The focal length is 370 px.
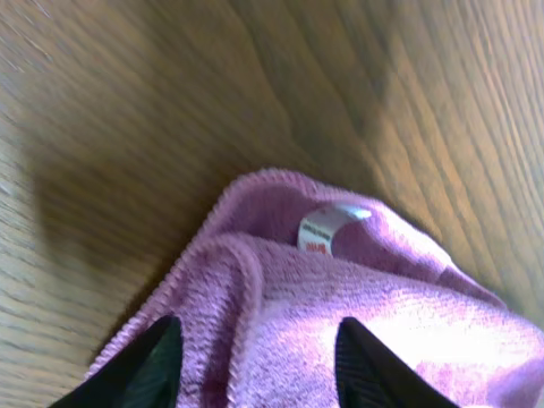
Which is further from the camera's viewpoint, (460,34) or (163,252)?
(460,34)

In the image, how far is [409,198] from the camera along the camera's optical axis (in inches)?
6.90

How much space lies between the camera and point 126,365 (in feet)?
0.21

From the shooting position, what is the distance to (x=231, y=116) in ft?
0.37

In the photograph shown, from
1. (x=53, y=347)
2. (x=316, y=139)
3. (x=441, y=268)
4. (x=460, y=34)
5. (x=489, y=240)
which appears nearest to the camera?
(x=53, y=347)

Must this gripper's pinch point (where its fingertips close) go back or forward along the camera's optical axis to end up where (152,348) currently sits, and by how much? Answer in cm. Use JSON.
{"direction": "back", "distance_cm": 2.1}

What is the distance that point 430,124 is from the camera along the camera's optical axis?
6.49 inches

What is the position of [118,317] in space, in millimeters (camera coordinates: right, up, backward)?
(-49, -36, -114)

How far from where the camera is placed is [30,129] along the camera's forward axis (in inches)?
3.32

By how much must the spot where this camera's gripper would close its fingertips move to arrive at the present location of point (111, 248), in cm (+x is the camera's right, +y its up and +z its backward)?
(-4.1, 2.1, -1.0)

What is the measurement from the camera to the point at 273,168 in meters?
0.13

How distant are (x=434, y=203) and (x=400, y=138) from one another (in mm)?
49

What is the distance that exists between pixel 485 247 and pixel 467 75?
118 mm

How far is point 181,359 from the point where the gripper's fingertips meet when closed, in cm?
2.0

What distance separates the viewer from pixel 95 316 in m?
0.11

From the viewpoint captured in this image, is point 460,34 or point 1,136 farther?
point 460,34

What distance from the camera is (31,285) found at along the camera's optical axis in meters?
0.10

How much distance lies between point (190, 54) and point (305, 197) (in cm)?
6.1

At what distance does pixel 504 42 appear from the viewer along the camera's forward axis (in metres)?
0.17

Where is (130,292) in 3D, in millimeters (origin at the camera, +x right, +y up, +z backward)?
(-44, -28, -113)

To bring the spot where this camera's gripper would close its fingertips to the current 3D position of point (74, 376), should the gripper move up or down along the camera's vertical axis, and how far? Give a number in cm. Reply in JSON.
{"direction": "down", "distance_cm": 2.1}

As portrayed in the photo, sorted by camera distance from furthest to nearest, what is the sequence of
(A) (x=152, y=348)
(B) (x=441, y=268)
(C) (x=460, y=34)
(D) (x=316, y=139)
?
1. (B) (x=441, y=268)
2. (C) (x=460, y=34)
3. (D) (x=316, y=139)
4. (A) (x=152, y=348)

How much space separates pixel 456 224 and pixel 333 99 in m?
0.12

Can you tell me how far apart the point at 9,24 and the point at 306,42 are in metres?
0.08

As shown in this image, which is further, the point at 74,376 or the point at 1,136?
the point at 74,376

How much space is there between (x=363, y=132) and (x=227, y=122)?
0.06 m

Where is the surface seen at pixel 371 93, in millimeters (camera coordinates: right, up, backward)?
(37, 42, -140)
